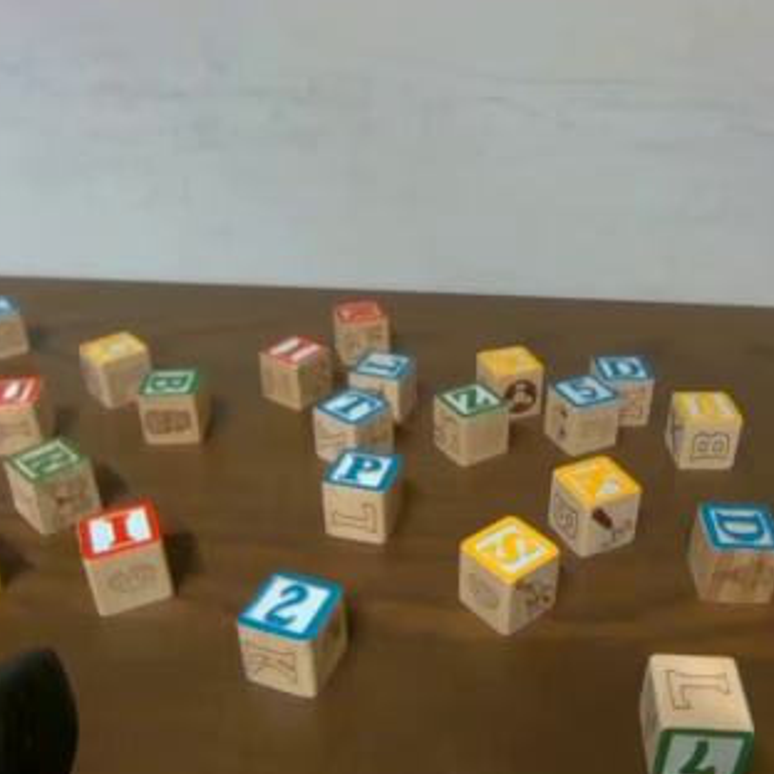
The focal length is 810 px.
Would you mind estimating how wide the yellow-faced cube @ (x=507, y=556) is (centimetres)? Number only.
4.2
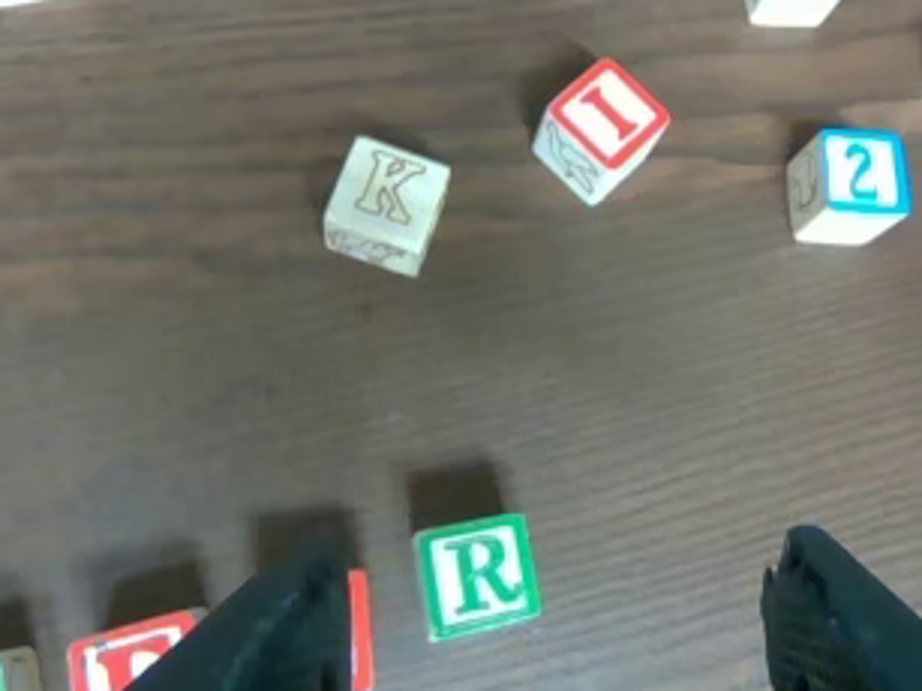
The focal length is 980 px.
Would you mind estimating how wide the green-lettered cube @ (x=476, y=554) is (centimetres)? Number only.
2.9
